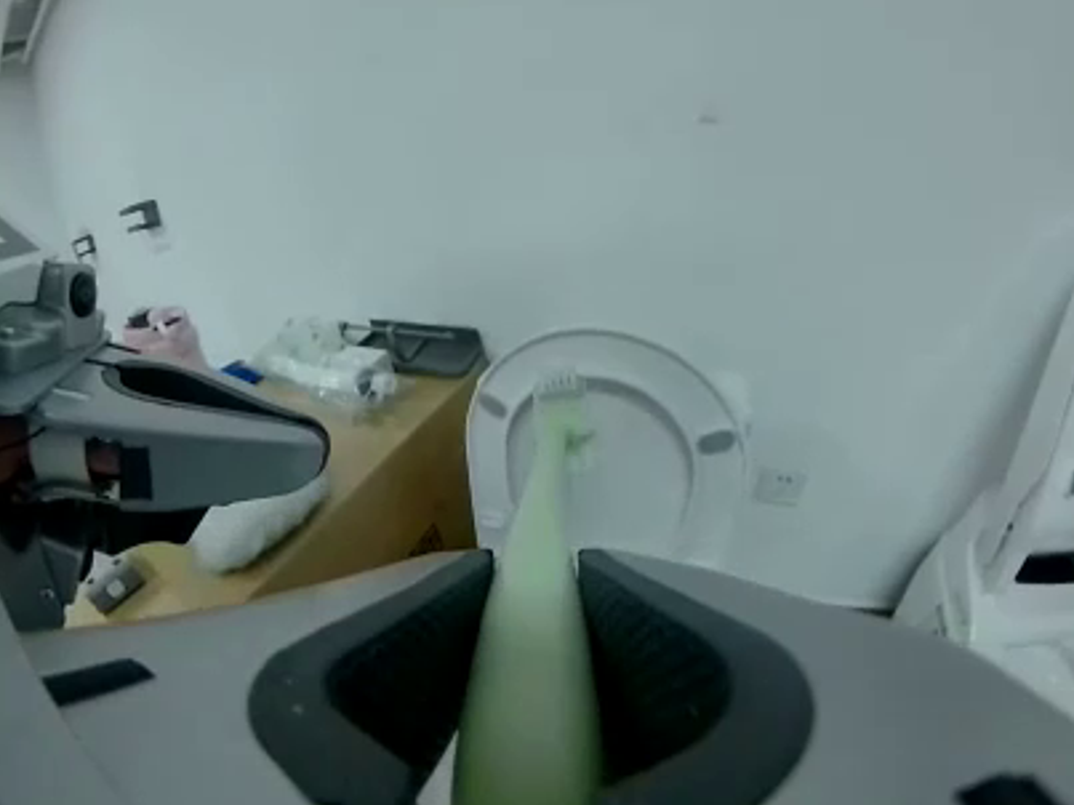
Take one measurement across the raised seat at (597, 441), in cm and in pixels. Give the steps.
True size ≈ 35.4 cm
Edges: (467, 428), (748, 458)
Apparent size = sqrt((748 - 467)^2 + (458 - 428)^2) = 283 px
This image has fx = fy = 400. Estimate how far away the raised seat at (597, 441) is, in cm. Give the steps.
Depth = focal length * true size / apparent size = 400 * 35.4 / 283 = 50.0 cm
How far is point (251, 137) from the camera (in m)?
0.751
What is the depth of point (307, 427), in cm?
15.1
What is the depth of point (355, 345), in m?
0.794
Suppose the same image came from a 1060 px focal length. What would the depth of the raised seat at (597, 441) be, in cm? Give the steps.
Depth = focal length * true size / apparent size = 1060 * 35.4 / 283 = 132.6 cm
